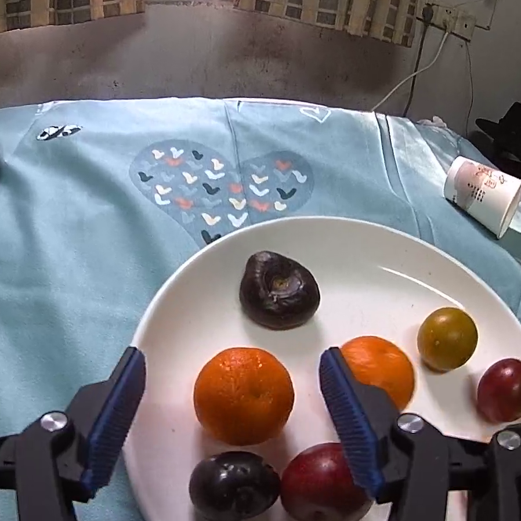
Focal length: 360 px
- Does the dark plum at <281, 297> come in wider than 2 cm?
= Yes
- To place the white oval plate at <380, 292> at the paper cup, which direction across the image would it travel, left or right?
= right
- For moving the paper cup to the white oval plate at <380, 292>, state the direction in the image: up or down.
= down
- which direction does the white oval plate at <380, 292> need to be dragged to reach the dark plum, right or left?
= left
- In the wrist camera's frame, what's the left/right, up/down and forward/back translation from the dark plum at <281, 297> to the red fruit at <319, 493>? [centimetres] Count right and up and forward as positive.
= [0.5, -6.7, -8.6]
- If the red fruit at <319, 493> stays put, does the paper cup need a nudge closer to the camera or farther from the camera to meet it?
= closer
